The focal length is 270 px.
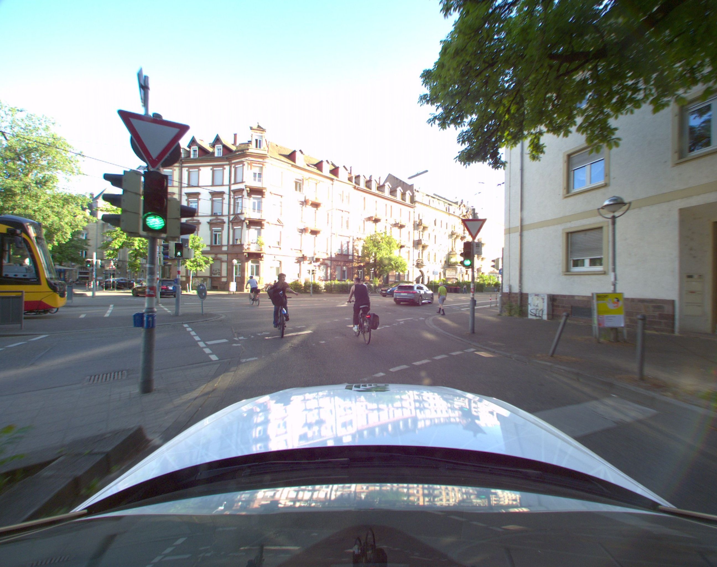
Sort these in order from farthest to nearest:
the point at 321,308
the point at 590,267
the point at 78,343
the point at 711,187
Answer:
the point at 321,308
the point at 590,267
the point at 711,187
the point at 78,343

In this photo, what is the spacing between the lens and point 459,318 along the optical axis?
491 inches

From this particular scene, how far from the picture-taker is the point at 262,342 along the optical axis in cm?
705

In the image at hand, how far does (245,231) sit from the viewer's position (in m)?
30.8

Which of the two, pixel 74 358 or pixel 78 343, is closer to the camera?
pixel 74 358

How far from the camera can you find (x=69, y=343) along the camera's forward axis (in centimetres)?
619

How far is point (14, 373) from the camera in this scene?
4402 mm

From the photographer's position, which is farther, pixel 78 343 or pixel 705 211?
pixel 705 211

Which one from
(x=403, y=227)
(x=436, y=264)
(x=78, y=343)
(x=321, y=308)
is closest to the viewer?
(x=78, y=343)

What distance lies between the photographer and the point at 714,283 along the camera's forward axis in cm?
736

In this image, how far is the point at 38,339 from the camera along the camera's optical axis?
640 cm

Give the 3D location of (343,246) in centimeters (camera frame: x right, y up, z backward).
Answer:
(-294, 511, -3930)

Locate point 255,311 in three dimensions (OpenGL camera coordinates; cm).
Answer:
(-509, -135, -1263)

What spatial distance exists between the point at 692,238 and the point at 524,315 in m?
5.53

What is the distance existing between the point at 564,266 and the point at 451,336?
5.84m

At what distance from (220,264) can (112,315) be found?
23.3 metres

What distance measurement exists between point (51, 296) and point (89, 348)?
18.7ft

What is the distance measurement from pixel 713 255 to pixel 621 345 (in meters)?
4.20

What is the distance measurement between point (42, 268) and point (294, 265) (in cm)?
2555

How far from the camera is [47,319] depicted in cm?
868

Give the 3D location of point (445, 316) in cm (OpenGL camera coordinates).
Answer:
(417, -173, -1362)

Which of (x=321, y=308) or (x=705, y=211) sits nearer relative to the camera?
(x=705, y=211)

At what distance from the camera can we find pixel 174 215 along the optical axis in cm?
396
